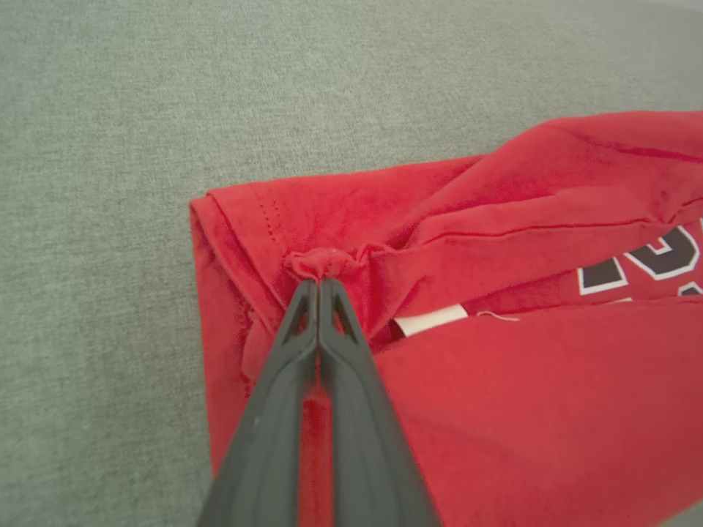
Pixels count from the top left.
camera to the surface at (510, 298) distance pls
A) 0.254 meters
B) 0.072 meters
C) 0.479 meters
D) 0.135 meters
D
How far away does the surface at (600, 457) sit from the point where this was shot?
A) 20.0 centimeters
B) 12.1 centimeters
B
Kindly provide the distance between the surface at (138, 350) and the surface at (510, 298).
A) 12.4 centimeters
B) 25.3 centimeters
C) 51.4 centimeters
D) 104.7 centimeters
A
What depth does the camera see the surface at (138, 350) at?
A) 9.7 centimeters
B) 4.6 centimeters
A
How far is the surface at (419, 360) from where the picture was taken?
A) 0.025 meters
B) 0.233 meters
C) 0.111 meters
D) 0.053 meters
C
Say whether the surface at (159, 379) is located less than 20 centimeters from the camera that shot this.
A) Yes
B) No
A
